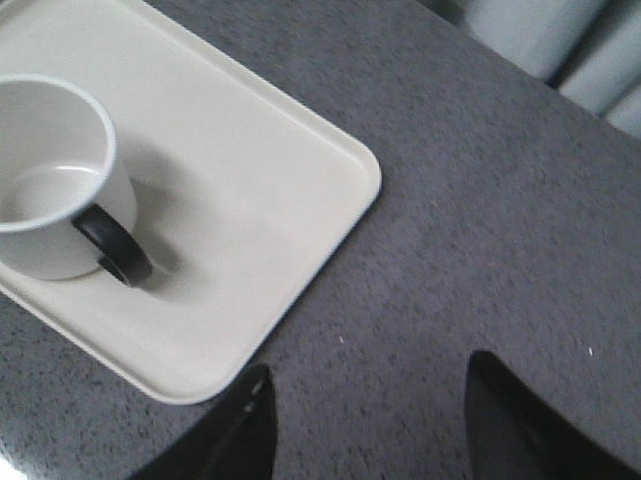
For a narrow frame that holds only half the photo, left or right, which half should go in so the mug at x=52, y=177 is included?
A. right
B. left
B. left
Would a gripper starting at the left edge of the image have less or more risk of hitting the mug at x=52, y=177 than one at the right edge?
A. more
B. less
A. more
